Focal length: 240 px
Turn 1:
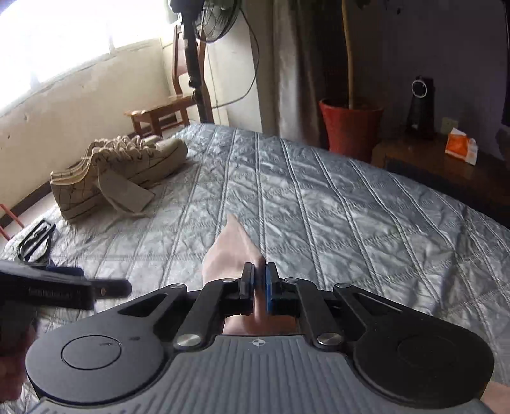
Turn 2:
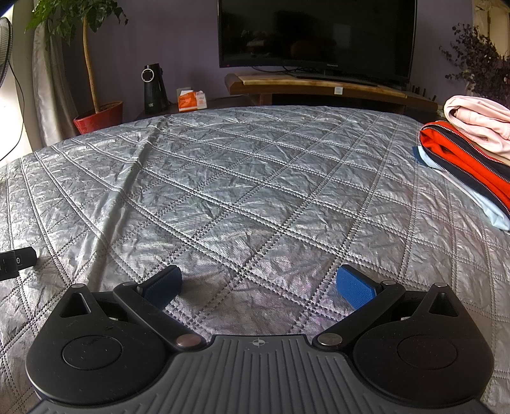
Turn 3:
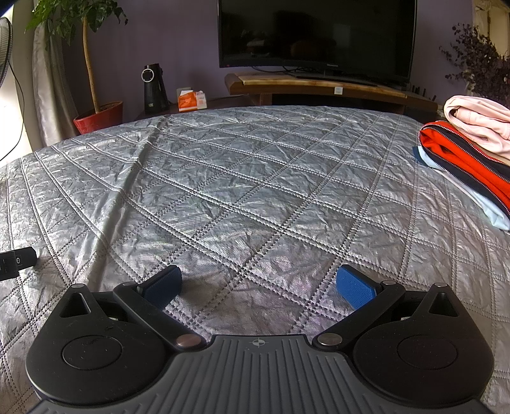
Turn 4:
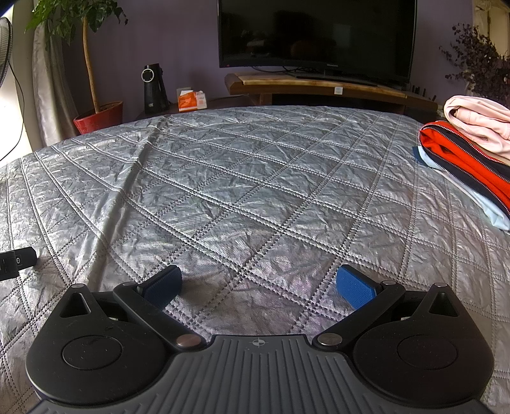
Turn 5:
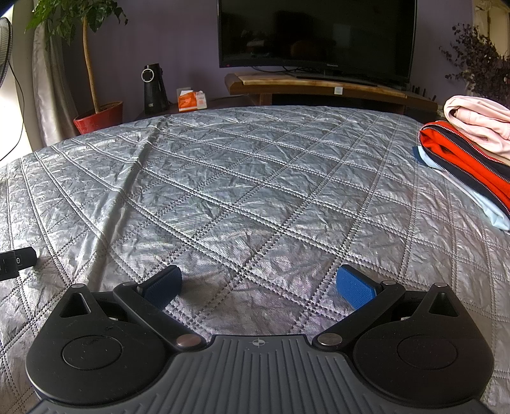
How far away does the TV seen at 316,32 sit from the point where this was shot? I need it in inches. 33.4 inches from the camera.
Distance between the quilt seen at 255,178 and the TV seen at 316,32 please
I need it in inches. Roughly 41.2 inches in a straight line.
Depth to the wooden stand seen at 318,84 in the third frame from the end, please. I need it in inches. The camera is 34.7 inches from the wooden stand seen at 318,84 in the third frame from the end.
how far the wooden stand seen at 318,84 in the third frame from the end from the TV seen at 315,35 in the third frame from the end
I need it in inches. 11.4 inches or so.
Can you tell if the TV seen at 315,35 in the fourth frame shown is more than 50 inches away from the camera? No
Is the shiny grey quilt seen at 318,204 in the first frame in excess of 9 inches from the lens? Yes
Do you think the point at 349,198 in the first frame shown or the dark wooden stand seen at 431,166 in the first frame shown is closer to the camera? the point at 349,198 in the first frame shown
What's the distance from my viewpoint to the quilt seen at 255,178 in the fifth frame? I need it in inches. About 10.1 inches.
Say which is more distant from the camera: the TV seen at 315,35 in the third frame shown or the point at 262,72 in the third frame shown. The point at 262,72 in the third frame shown is more distant.
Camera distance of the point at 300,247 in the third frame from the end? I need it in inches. The point at 300,247 in the third frame from the end sits about 7.1 inches away.
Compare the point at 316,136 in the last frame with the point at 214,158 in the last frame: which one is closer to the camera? It's the point at 214,158 in the last frame.
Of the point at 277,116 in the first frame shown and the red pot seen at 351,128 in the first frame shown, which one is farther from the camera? The point at 277,116 in the first frame shown is the farther one.
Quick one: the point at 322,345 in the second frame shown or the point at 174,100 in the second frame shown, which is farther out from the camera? Farther: the point at 174,100 in the second frame shown
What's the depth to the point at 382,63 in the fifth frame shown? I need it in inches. The depth is 38.4 inches.
